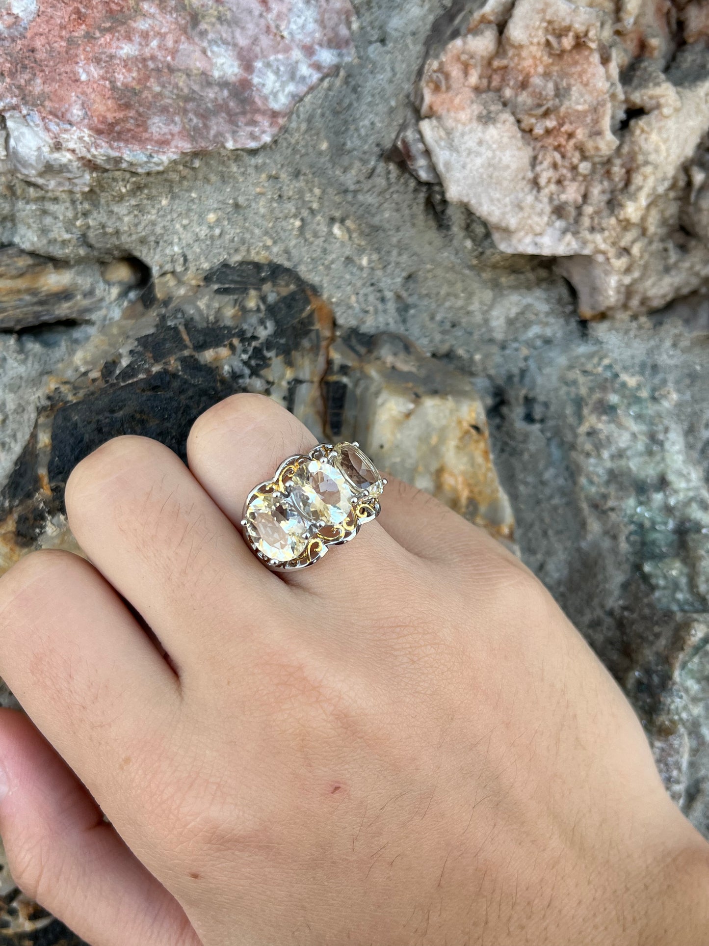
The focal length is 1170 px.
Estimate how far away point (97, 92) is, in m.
0.166
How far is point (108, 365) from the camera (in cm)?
17.7
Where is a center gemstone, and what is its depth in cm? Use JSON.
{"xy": [322, 492], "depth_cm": 16.6}
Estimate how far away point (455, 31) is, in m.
0.174
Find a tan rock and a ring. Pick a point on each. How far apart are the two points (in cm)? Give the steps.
Tan rock: at (420, 426), depth ≈ 18.8 cm
Ring: at (311, 506), depth ≈ 16.5 cm
Offset across the image ≈ 2.1 cm
Depth offset = 18.8 - 16.5 = 2.3 cm
Straight-line distance = sqrt(offset across the image^2 + depth offset^2) = sqrt(2.1^2 + 2.3^2) = 3.1 cm
